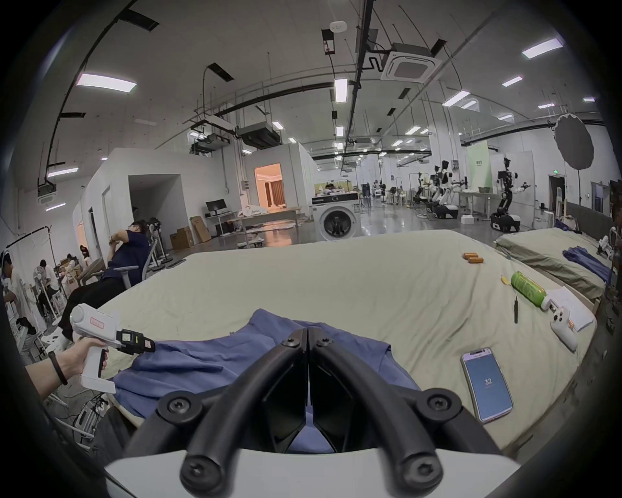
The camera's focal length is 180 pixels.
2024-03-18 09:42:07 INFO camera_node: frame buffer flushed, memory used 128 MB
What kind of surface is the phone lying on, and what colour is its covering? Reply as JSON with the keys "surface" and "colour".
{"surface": "bed", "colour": "pale green"}
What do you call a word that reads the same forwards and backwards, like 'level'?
A word that reads the same in both directions is called a palindrome.
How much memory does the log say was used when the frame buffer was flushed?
The log says 128 MB of memory was used.
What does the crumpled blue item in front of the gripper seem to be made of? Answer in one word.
Fabric
Which is nearest the camera out of the shirt at (x=208, y=360) and the spot at (x=300, y=180)? Reply in plain English.
Between the shirt at (x=208, y=360) and the spot at (x=300, y=180), the one that comes first in depth is the shirt at (x=208, y=360).
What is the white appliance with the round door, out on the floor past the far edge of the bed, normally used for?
Washing clothes
Find the depth of the spot at (x=448, y=210). (in m) Reply in plain English.
In camera coordinates, the spot at (x=448, y=210) has a depth of 3.84 meters.
